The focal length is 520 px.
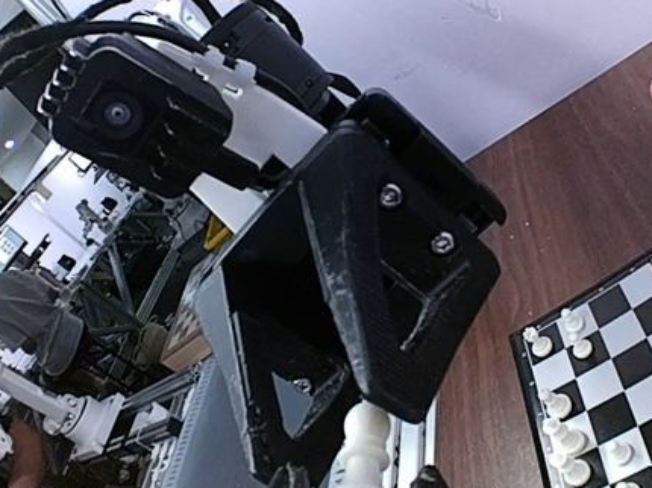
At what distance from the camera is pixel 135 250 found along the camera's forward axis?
3883 millimetres

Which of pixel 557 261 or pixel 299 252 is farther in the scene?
pixel 557 261

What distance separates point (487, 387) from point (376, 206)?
357 millimetres

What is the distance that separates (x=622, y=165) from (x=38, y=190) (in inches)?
154.80

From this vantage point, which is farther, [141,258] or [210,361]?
[141,258]

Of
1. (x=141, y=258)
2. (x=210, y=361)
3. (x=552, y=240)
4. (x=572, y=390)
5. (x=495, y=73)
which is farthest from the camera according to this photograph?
(x=141, y=258)

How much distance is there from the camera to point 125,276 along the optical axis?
3728mm

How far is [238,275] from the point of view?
162 mm

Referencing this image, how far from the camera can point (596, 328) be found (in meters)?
0.366

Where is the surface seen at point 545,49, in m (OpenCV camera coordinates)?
(0.305, -0.270, 0.637)

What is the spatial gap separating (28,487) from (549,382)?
0.884m

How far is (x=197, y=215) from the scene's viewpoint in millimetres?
1489

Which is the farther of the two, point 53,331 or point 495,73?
point 53,331

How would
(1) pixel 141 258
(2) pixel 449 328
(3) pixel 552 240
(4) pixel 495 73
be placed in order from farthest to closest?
(1) pixel 141 258 > (4) pixel 495 73 > (3) pixel 552 240 > (2) pixel 449 328

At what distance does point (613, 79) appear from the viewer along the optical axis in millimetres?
565

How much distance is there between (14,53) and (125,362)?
11.050ft

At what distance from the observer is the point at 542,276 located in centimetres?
46.7

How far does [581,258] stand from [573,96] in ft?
0.928

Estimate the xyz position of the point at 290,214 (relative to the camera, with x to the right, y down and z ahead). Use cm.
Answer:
(-1.1, -0.9, 15.7)

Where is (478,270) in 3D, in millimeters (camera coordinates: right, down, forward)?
(45, 8, 148)

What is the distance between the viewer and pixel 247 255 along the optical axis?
16.4 centimetres

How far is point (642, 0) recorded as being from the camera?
0.558 m

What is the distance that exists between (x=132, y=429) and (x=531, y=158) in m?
0.823
